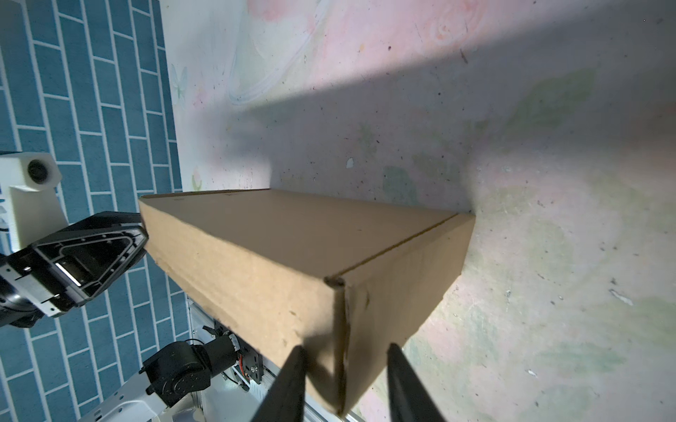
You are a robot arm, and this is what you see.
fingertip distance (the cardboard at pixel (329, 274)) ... 0.03m
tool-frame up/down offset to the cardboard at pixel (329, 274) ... up 0.03m
